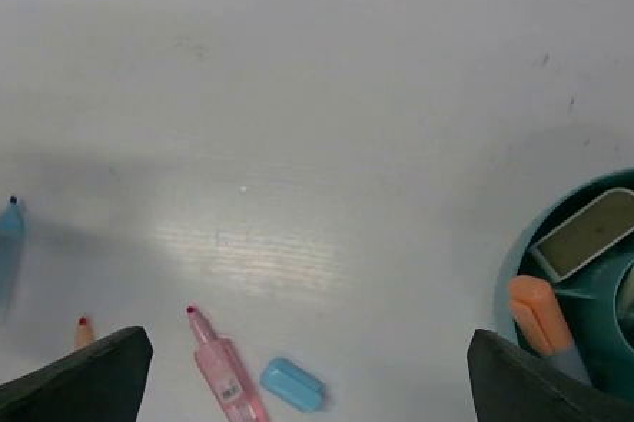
Operator: Teleop check — nudging the hand 5.5 centimeters forward, would it still be short of the blue cap near (284, 379)?
Robot: Yes.
Operator: lateral delta fingertips to the light blue plastic tube near (7, 233)
Robot: 24.6 centimeters left.
Operator: What depth would a depth sensor at the camera report for the light blue plastic tube near (7, 233)?
Robot: 43.7 centimeters.
